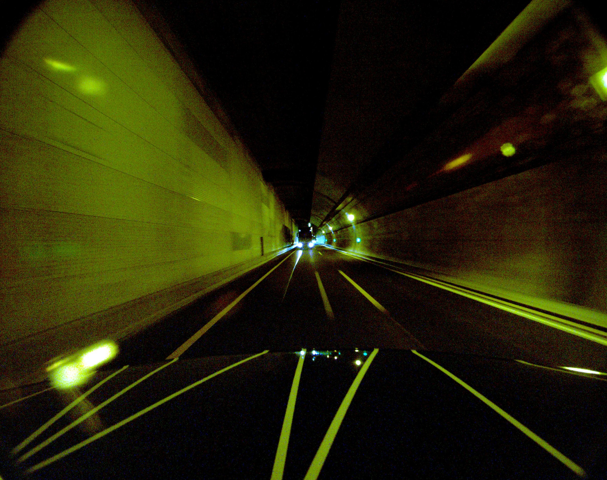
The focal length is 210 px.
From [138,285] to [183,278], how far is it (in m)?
1.73

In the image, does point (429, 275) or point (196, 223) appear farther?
point (429, 275)

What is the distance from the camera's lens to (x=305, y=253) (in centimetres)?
2576

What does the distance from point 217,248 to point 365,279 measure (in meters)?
6.40

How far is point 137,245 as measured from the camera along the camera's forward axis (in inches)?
190

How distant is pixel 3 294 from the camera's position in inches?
106

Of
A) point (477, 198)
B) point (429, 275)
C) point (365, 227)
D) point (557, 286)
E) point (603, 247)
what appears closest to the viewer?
point (603, 247)

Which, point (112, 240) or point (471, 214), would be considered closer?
point (112, 240)

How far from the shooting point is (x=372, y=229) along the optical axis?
58.7ft

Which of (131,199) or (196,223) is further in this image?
(196,223)

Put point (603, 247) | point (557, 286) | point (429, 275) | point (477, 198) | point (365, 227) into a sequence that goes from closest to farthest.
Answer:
1. point (603, 247)
2. point (557, 286)
3. point (477, 198)
4. point (429, 275)
5. point (365, 227)

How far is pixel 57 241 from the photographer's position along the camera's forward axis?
10.8ft

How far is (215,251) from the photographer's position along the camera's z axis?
891 centimetres

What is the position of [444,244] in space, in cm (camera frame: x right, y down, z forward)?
(564, 10, 862)

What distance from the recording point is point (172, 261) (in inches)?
238

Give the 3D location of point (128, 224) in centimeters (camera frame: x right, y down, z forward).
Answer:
(-382, -38, 463)

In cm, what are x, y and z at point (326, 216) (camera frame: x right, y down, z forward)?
(382, -443, 3690)

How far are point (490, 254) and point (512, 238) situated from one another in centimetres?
81

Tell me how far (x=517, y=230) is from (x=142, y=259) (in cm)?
944

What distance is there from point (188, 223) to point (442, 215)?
951 cm

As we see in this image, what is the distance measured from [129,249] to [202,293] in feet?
7.23

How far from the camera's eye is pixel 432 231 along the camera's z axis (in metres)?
9.45

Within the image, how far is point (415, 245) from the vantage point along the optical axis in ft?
35.6
